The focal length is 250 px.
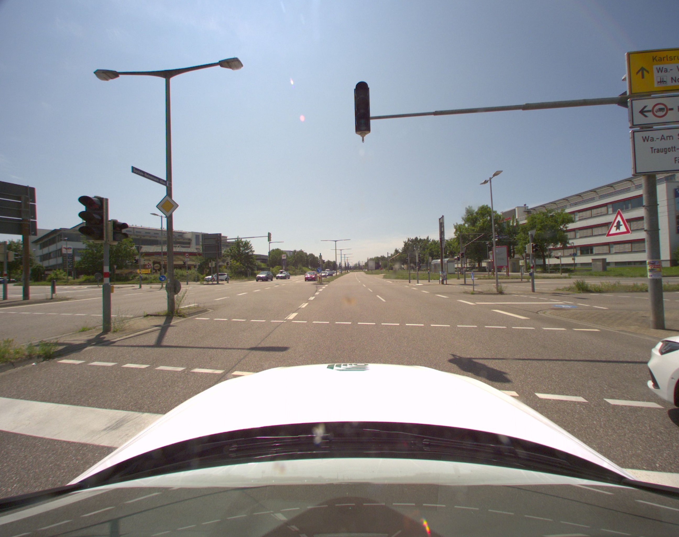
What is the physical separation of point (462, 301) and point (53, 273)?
84114 mm

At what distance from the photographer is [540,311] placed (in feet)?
29.0

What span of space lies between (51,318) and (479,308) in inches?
608

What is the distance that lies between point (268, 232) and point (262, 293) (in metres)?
17.1

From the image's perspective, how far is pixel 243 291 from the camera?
20338 mm

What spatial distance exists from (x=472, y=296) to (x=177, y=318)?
13.9m

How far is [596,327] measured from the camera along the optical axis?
6446 mm

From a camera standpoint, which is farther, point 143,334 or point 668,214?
point 668,214

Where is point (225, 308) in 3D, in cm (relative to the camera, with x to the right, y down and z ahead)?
(-504, 173, 1077)

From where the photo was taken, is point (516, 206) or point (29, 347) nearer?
point (29, 347)

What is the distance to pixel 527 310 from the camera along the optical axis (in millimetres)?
9251

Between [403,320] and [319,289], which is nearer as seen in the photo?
[403,320]

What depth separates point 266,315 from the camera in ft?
29.4

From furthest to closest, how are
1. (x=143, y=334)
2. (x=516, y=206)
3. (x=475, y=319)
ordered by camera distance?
(x=516, y=206) → (x=475, y=319) → (x=143, y=334)

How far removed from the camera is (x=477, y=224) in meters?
56.3

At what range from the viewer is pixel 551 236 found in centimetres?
4054

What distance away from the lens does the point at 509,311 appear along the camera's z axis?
9.07 meters

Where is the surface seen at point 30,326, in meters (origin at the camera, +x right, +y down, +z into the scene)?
(-9.41, 1.74, 7.61)

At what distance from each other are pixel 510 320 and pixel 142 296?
20.4 m

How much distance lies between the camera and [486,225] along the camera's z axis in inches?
2356

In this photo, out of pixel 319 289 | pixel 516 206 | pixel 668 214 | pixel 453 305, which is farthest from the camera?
pixel 516 206

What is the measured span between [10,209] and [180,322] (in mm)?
16315

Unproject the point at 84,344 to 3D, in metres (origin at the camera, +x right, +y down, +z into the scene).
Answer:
(-5.75, 1.68, 5.62)
